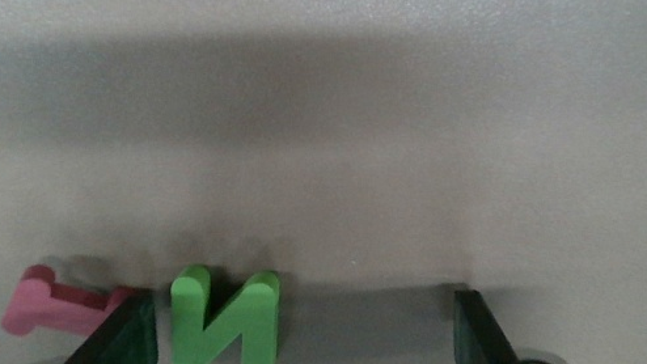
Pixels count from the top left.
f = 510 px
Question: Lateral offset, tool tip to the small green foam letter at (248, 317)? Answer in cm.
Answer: Left 1.5 centimeters.

